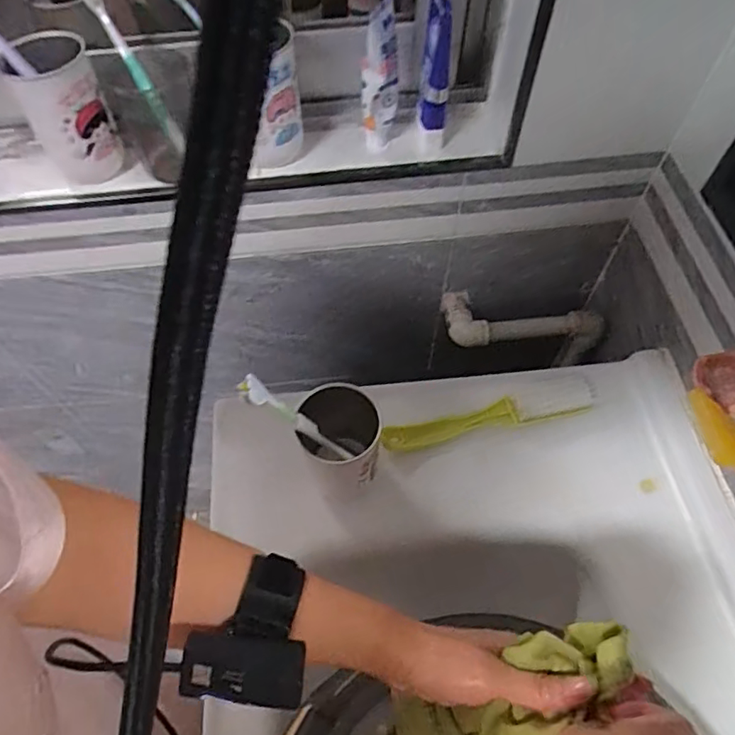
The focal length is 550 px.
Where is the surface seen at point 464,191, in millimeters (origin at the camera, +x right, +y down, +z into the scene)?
(109, -199, 624)

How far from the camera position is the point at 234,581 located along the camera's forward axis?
1.169 ft

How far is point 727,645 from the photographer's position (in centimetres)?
50.3

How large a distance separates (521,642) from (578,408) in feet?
1.09

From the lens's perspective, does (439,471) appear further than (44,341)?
No

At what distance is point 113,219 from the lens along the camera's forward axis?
603 millimetres

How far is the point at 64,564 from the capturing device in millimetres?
324

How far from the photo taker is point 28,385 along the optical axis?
876mm

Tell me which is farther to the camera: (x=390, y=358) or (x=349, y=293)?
(x=390, y=358)

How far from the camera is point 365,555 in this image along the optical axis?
21.91 inches

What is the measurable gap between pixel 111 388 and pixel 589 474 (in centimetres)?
75.2

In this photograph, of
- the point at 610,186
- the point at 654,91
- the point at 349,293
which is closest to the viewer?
the point at 654,91

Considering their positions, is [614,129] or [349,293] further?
[349,293]

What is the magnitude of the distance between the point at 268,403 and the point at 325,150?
0.34 metres

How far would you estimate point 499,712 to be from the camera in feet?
1.13

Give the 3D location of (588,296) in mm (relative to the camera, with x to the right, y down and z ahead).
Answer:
(316, -101, 798)

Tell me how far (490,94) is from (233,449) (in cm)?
48.5

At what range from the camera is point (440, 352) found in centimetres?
86.9

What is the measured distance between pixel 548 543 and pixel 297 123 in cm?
50.2

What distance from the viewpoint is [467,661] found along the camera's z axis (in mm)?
338

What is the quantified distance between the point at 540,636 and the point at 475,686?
0.05 metres

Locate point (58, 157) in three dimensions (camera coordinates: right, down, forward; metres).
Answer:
(-0.322, -0.219, 0.563)

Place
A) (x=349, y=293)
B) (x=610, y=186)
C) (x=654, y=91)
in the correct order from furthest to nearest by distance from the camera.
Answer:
(x=349, y=293)
(x=610, y=186)
(x=654, y=91)
